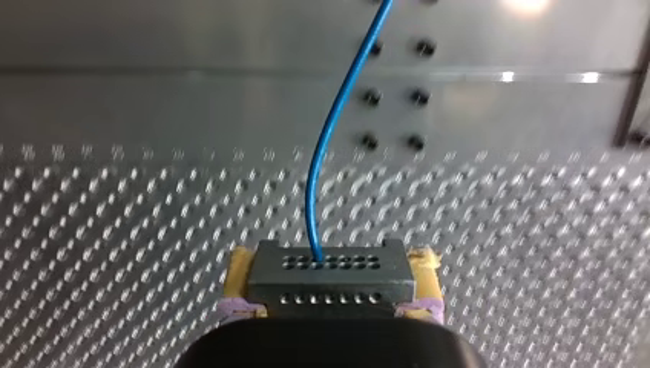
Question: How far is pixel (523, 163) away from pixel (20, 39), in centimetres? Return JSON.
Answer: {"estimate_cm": 32.0}

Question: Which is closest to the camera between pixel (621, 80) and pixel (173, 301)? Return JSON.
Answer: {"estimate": "pixel (621, 80)"}

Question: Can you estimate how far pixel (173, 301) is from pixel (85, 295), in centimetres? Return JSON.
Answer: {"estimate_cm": 7.0}

